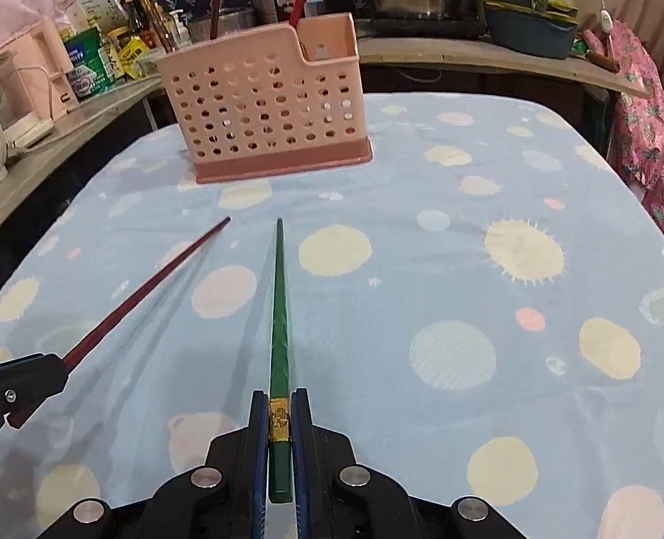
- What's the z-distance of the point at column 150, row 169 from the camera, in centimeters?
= 44.0
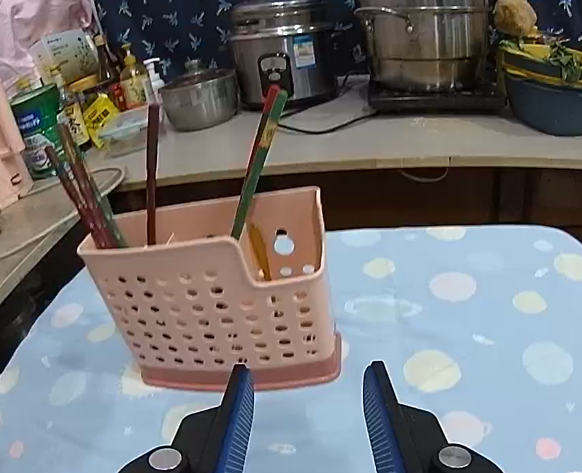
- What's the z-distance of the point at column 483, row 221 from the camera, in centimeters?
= 79.6
